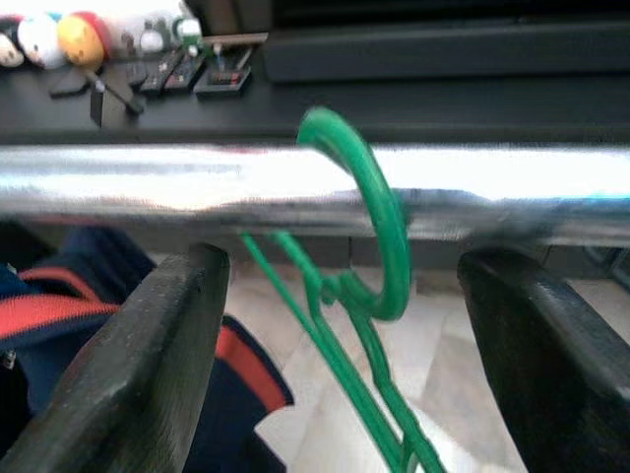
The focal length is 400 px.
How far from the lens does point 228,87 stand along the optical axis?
765 mm

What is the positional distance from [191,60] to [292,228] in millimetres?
904

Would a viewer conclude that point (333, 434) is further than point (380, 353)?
Yes

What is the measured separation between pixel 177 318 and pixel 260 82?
79.9cm

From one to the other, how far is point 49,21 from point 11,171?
1.102 m

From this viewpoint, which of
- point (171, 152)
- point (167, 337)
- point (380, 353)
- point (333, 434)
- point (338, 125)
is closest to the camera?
point (167, 337)

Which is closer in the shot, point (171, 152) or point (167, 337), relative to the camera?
point (167, 337)

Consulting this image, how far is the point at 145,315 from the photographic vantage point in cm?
6.3

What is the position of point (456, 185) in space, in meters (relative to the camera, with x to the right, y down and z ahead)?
(0.028, -0.011, 0.084)

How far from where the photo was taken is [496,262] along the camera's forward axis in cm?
8.7

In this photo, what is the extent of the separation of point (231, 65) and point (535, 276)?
0.860 metres

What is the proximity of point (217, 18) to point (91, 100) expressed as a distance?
0.973 ft

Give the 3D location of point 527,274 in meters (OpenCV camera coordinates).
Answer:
(0.041, 0.007, 0.079)

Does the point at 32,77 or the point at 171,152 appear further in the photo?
the point at 32,77

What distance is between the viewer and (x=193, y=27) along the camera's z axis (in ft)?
2.890

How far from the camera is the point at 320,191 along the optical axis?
0.295 feet

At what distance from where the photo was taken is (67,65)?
3.178 ft

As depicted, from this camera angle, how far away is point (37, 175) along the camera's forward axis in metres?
0.106

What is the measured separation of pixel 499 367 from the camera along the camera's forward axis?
8.2cm

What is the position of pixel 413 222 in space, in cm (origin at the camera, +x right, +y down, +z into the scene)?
(2.0, -0.3, 8.6)

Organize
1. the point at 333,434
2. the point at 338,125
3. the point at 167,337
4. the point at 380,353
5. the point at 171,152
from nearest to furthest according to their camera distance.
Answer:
the point at 167,337 → the point at 338,125 → the point at 171,152 → the point at 380,353 → the point at 333,434

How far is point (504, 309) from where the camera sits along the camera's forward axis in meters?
0.079
